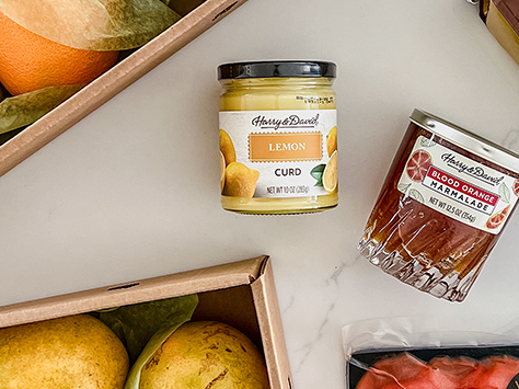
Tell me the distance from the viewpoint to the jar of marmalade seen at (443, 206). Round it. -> approx. 60 cm
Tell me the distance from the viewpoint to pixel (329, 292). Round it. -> approx. 67 cm
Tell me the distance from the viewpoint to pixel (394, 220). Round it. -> approx. 62 cm
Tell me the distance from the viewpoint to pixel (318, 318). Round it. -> approx. 67 cm
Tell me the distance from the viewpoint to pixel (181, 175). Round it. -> approx. 66 cm
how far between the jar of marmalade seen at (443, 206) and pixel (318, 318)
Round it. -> approx. 13 cm
